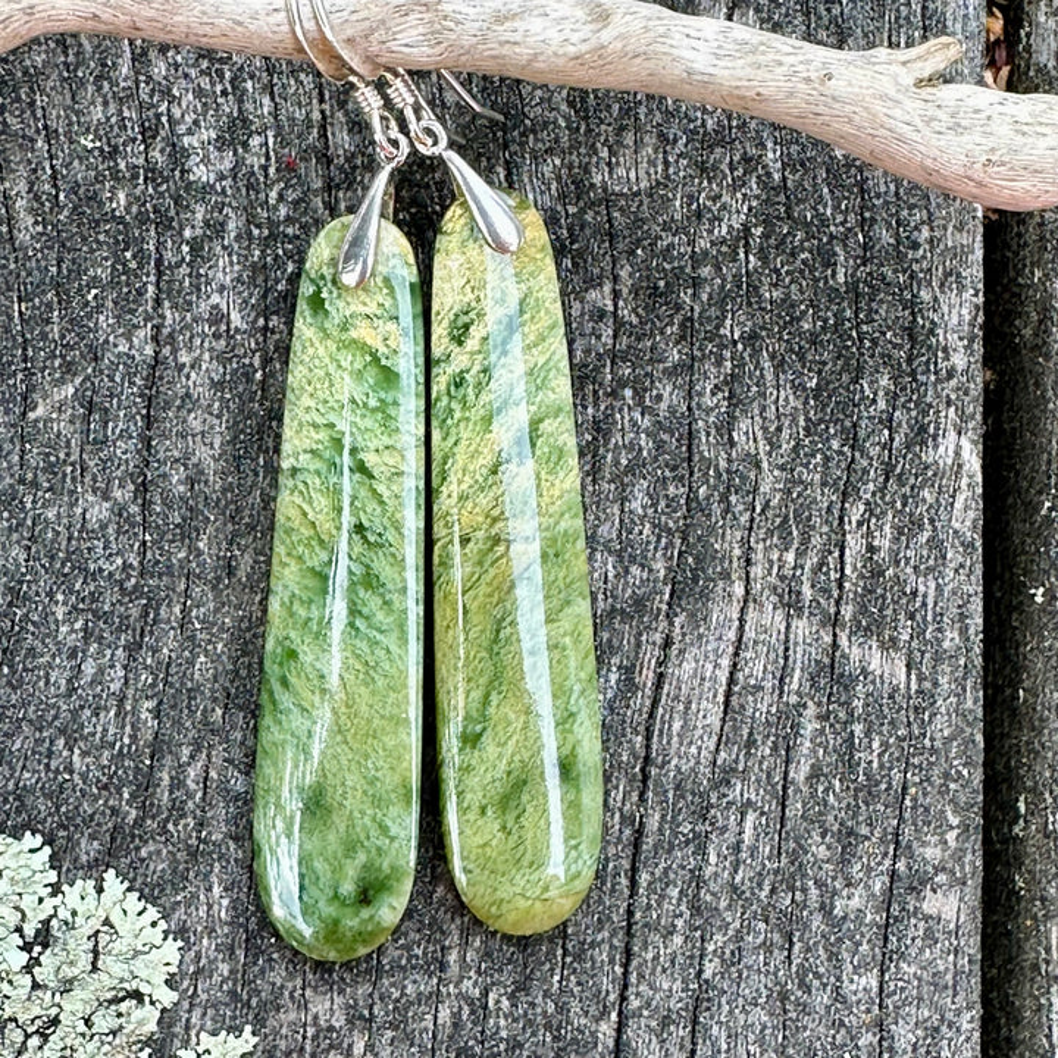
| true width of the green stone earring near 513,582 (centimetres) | 0.9 |
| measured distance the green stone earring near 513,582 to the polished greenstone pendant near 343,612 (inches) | 0.4 |
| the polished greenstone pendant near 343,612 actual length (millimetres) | 47 |
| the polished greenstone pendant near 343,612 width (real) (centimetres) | 0.9 |
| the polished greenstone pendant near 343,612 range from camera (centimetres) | 15.2 |
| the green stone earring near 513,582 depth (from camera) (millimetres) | 153 |
